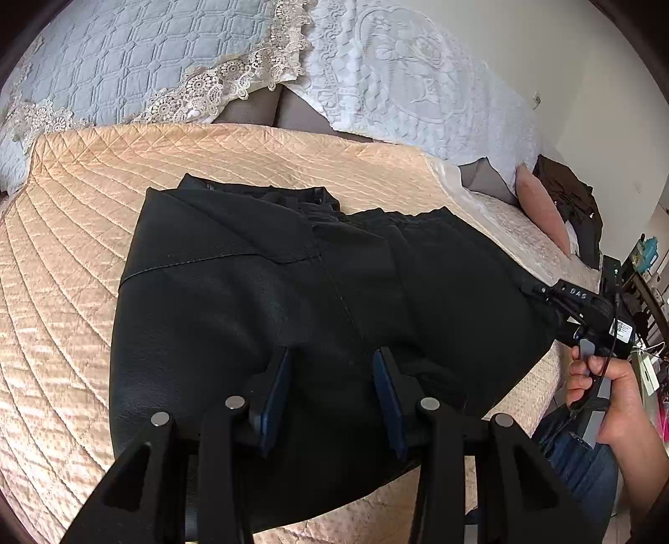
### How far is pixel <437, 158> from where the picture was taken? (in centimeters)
Depth: 55 centimeters.

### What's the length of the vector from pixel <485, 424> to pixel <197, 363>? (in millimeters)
About 117 millimeters apart.

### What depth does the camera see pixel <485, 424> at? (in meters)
Maybe 0.07 meters.

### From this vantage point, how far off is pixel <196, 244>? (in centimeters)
That's 14 centimeters.

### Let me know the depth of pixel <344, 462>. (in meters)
Maybe 0.10 meters.

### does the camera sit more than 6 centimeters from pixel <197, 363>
yes

